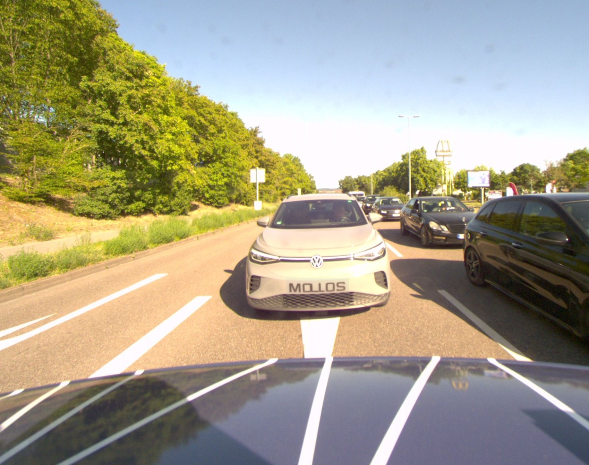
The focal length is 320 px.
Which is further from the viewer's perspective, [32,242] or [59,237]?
[59,237]

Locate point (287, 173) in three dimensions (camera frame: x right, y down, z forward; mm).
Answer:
(-1375, -14020, 74786)

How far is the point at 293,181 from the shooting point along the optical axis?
76.3 meters

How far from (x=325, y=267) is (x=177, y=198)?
19.1m

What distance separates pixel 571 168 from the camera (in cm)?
5723

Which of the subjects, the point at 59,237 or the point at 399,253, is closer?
the point at 399,253

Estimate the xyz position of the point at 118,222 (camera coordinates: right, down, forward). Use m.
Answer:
(-8.58, -0.58, 16.80)

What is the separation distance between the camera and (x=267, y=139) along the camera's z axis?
46743 millimetres

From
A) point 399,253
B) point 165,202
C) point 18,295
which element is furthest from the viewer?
point 165,202

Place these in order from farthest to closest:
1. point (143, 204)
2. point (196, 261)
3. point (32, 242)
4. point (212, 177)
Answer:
point (212, 177)
point (143, 204)
point (32, 242)
point (196, 261)

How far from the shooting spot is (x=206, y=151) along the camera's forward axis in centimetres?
2762

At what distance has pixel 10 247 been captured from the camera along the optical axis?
417 inches

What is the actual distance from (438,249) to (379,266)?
5228 millimetres

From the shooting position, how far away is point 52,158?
17411 millimetres

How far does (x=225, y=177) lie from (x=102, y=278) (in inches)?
910

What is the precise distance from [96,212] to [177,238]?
611 centimetres

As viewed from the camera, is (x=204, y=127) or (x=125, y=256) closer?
(x=125, y=256)

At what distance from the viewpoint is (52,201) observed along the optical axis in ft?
52.4

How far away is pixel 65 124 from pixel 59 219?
649 centimetres

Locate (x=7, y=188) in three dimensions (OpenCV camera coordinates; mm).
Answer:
(-12464, -2032, 15290)

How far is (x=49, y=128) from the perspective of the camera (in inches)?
718

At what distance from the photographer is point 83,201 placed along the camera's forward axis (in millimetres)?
15432

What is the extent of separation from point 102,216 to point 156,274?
9.64 m
